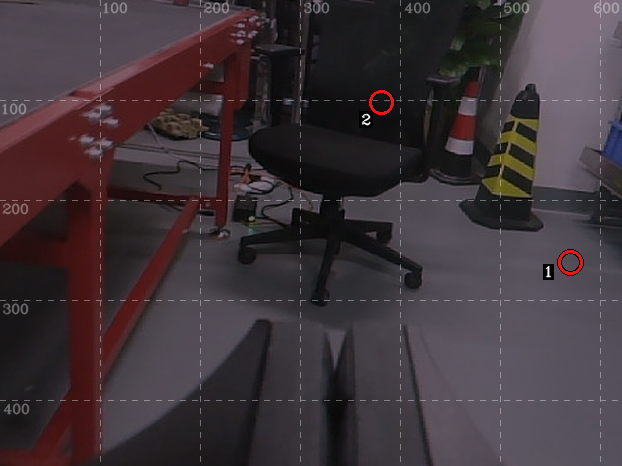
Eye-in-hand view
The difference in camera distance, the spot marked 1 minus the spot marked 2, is 1.2 ft.
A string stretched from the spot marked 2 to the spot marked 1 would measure 3.3 ft.
